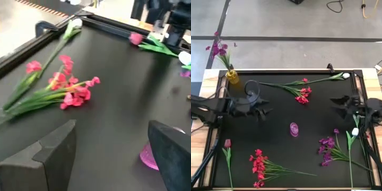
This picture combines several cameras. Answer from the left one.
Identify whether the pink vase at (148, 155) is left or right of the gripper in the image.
right
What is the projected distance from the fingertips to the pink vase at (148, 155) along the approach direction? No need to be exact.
14 centimeters
